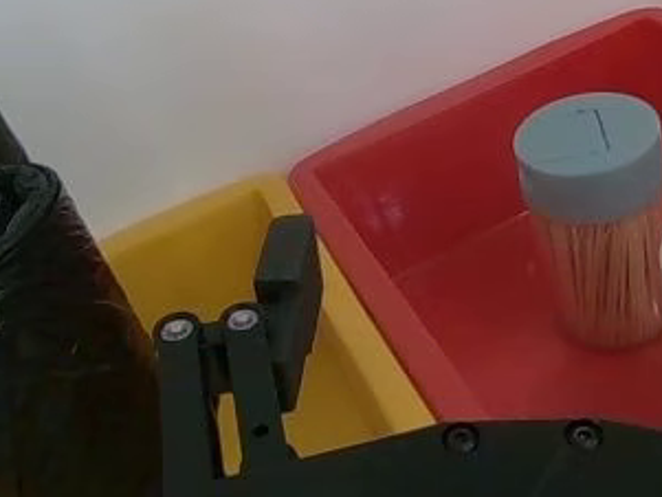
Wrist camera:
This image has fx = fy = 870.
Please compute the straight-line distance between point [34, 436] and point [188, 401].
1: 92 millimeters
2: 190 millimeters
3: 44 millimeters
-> 3
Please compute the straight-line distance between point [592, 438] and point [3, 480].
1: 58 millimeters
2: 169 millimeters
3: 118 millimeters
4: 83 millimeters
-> 3
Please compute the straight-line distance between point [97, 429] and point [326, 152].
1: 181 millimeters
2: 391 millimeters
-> 1
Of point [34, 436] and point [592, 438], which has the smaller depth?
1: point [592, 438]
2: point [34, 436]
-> 1
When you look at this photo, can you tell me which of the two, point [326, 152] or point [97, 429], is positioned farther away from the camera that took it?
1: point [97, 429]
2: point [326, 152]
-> 2
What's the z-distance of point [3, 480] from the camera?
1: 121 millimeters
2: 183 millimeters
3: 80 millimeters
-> 2
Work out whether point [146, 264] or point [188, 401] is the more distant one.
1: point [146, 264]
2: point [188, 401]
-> 1
